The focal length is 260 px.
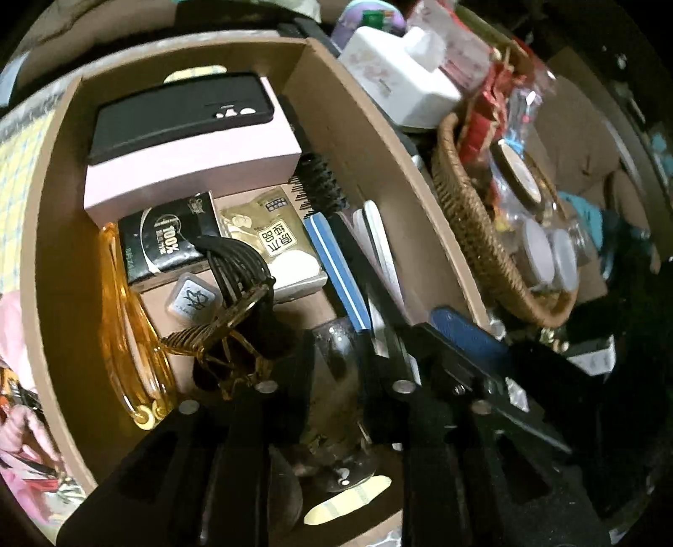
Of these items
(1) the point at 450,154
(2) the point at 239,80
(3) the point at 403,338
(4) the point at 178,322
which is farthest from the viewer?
(1) the point at 450,154

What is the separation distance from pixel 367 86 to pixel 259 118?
0.657 feet

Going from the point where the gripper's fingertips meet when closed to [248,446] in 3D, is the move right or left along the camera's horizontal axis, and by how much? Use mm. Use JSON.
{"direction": "left", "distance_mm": 21}

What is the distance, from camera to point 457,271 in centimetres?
14.2

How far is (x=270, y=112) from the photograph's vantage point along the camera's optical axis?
0.183m

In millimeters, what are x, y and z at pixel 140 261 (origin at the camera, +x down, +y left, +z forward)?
(-6, 123, 131)

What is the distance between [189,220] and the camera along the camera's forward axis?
0.494ft

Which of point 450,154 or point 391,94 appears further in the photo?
point 391,94

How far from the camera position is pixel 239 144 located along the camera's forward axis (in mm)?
167

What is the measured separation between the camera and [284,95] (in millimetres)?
228

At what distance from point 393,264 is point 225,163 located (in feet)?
0.452

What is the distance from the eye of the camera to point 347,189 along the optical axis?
0.664ft

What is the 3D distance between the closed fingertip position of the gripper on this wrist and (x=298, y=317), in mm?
62

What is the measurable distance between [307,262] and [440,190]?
0.601 ft

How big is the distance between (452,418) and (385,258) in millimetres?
123

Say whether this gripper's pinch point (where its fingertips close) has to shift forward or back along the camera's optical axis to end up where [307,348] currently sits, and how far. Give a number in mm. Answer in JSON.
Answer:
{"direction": "back", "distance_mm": 27}

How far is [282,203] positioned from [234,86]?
0.129 meters

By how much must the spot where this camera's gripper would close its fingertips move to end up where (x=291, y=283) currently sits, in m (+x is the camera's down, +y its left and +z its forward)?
(-0.027, 0.028, 0.038)

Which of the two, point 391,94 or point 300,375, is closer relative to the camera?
point 300,375

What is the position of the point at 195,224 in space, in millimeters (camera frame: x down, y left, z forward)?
(-31, 91, 151)

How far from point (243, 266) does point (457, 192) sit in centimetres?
20.5

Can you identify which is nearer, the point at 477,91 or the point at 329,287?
the point at 329,287

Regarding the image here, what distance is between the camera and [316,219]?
174 mm

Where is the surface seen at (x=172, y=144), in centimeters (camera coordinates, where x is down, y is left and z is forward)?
(-9.3, 11.9, 14.6)

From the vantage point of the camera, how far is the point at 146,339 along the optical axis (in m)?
0.133

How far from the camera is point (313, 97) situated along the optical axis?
7.75 inches

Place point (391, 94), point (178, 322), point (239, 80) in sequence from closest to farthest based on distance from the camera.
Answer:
1. point (178, 322)
2. point (239, 80)
3. point (391, 94)
